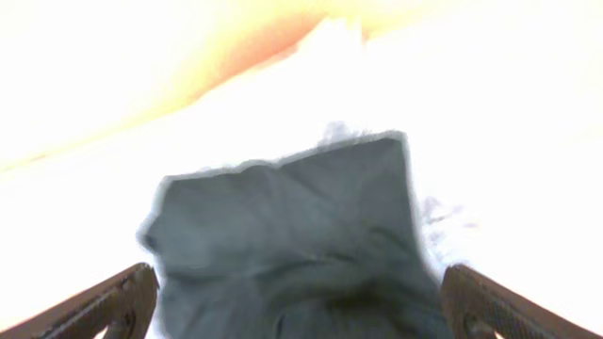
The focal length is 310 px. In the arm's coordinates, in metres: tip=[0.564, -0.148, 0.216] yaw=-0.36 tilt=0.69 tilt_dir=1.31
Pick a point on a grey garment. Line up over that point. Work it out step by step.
Grey garment: pixel (281, 241)
Going straight down, the gripper lands at: (312, 264)
Offset right in the image ≈ -0.020 m
Offset up in the image ≈ 0.014 m
Image right, in the arm's axes = (cos(yaw), sin(yaw)) = (cos(-0.36), sin(-0.36)) = (0.936, -0.352)
Image up, in the arm's axes = (-sin(yaw), cos(yaw)) = (0.352, 0.936)
Move = offset right × image right + offset up × image up = -0.020 × (0.936, -0.352) + 0.014 × (0.352, 0.936) = (-0.014, 0.020) m
Target = tip + move = (0.564, -0.148) + (-0.014, 0.020) = (0.550, -0.128) m
Distance to move = √((-0.014)² + 0.020²) = 0.024 m
Lined up before the move (within 0.02 m)? 0.024 ≥ 0.02, so no
